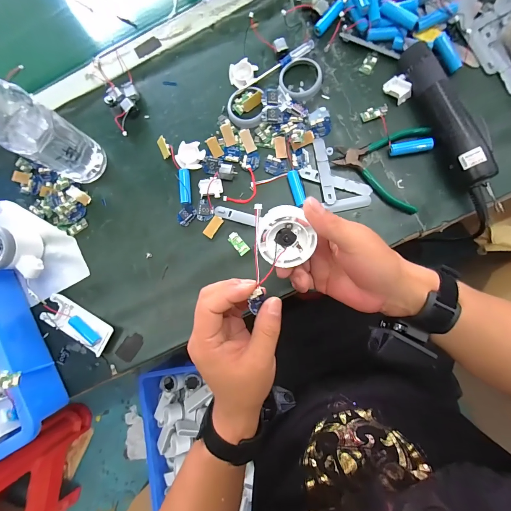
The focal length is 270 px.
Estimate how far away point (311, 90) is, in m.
0.371
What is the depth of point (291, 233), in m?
0.242
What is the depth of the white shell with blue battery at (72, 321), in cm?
37.8
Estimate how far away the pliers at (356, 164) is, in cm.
34.9
